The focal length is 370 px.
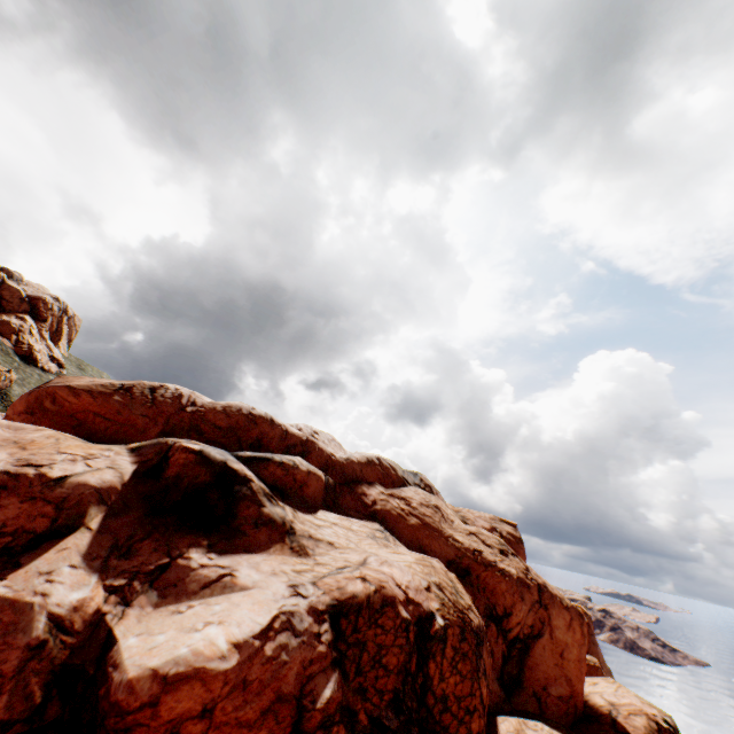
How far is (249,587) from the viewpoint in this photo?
15492 mm

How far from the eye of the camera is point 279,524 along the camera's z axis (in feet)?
66.2

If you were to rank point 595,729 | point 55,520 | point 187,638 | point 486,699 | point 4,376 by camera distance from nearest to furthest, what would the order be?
point 187,638 → point 55,520 → point 486,699 → point 595,729 → point 4,376

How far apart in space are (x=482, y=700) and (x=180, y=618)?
13194mm

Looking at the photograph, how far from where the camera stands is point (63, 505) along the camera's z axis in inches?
624

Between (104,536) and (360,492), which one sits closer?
(104,536)

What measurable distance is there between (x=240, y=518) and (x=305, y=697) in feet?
31.0

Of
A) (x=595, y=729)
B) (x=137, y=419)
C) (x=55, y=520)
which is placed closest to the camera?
(x=55, y=520)

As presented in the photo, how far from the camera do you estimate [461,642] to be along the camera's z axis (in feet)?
52.8

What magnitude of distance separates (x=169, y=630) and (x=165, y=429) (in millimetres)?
16420

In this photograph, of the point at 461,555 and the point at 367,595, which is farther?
the point at 461,555

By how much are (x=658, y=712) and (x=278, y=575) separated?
36680 millimetres

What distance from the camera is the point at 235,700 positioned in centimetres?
1098

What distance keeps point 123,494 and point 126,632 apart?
24.7 ft

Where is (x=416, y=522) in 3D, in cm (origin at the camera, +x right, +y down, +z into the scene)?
(400, 1246, 2942)

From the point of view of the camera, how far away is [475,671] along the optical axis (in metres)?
16.1

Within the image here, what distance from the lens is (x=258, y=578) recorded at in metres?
16.0

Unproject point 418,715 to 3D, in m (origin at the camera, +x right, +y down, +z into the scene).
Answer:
(1.87, 12.75, 13.45)

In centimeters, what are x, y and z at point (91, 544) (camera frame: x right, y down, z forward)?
(-1146, 736, 1524)

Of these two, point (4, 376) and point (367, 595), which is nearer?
point (367, 595)

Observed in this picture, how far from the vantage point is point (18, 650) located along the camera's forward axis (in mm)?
11000

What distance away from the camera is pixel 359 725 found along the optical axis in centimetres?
1228

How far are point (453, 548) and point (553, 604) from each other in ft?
36.1
